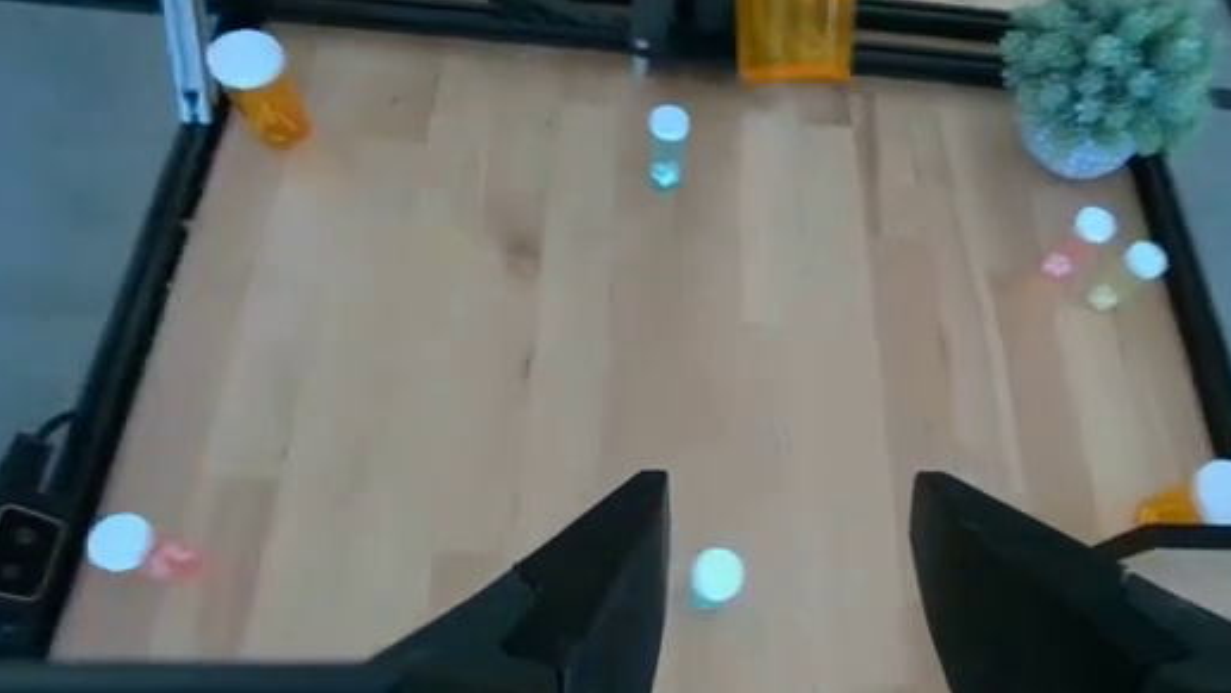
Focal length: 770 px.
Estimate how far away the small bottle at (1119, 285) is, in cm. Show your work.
True size ≈ 6.3 cm
Edge pixels: (1097, 308), (1158, 247)
Size in the image = √((1158 - 1097)² + (308 - 247)²) = 86 px
Depth = focal length · true size / size in the image = 770 · 6.3 / 86 = 56.4 cm
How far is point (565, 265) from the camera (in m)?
0.543
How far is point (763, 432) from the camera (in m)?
0.510
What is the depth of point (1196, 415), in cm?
55.8
